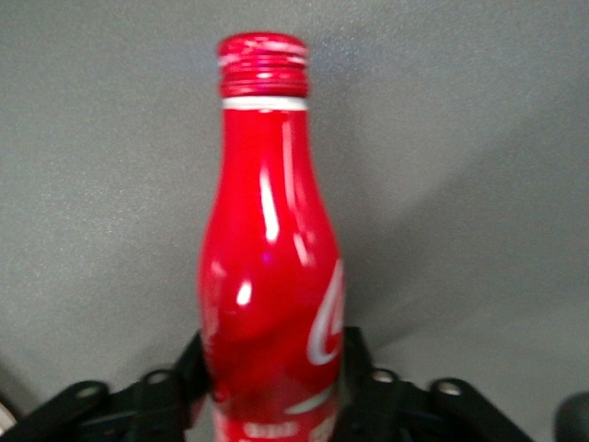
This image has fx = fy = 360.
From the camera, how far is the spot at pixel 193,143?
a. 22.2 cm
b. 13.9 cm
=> b
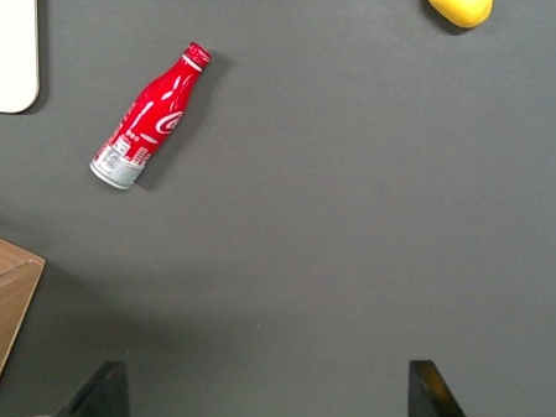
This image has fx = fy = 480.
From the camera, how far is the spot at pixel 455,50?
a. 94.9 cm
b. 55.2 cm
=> b
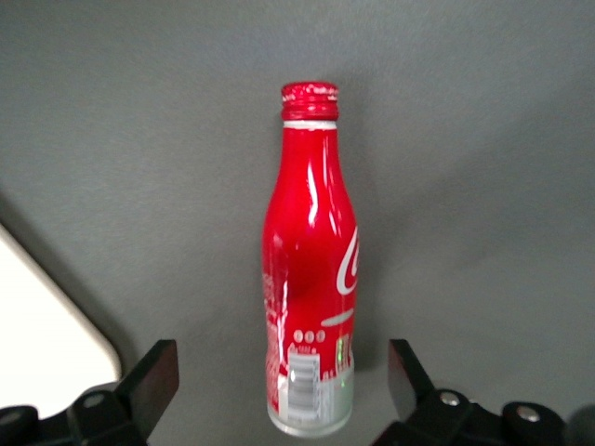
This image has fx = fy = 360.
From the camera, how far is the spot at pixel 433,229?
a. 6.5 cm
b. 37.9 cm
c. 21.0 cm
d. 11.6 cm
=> c
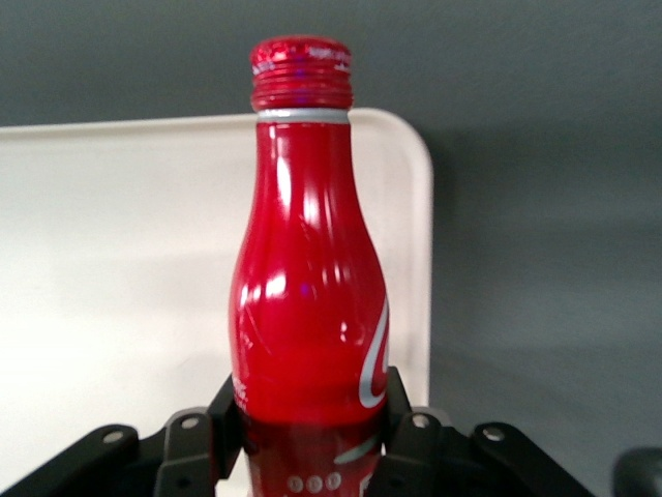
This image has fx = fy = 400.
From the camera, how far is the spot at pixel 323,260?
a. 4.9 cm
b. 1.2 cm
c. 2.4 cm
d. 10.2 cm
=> d
